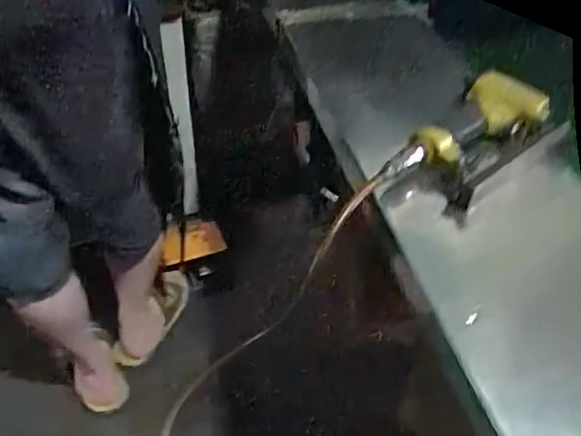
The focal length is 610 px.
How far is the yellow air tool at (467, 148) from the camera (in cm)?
66.5
